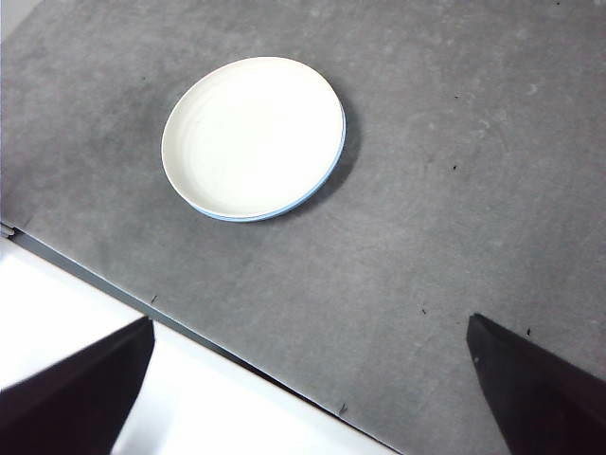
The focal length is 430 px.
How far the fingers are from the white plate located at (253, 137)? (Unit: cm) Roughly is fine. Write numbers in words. Thirty-nine centimetres.
